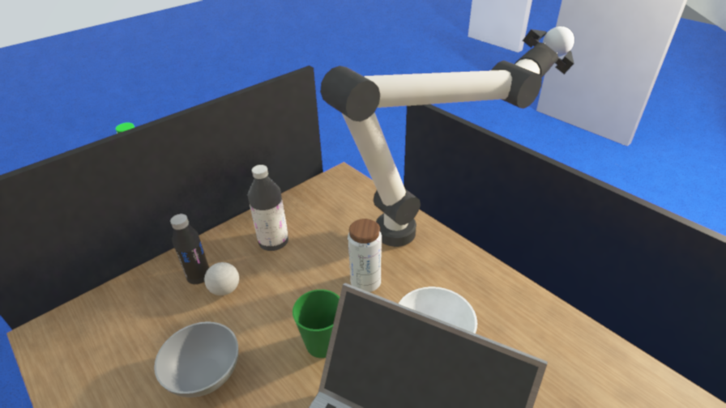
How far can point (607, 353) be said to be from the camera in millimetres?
839

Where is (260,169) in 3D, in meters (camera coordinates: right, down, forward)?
(-0.207, -0.070, 0.957)

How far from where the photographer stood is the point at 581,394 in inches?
30.72

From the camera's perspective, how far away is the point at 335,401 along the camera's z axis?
76.7cm

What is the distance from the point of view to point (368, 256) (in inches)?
34.89

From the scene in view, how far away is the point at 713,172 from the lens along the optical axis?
239.4cm

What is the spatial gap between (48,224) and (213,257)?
337 mm

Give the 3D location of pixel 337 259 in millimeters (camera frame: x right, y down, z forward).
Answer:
(-56, 121, 1032)

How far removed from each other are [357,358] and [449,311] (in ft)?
0.773

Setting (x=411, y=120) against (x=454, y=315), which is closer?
(x=454, y=315)

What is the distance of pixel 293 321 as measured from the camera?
2.974ft

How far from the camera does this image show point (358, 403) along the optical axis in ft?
2.470

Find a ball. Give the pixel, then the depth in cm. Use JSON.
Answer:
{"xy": [559, 40], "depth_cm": 107.0}

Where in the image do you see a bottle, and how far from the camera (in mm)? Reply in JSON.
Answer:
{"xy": [189, 250], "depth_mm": 926}

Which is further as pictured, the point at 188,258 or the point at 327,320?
the point at 188,258

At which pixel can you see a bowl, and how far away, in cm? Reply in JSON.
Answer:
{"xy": [197, 359], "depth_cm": 84.2}

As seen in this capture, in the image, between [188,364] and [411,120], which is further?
[411,120]

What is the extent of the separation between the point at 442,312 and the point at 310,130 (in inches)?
26.83

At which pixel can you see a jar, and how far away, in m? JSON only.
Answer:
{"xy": [365, 254], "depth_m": 0.883}

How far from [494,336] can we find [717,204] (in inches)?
76.87

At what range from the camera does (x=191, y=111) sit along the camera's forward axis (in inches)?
42.39
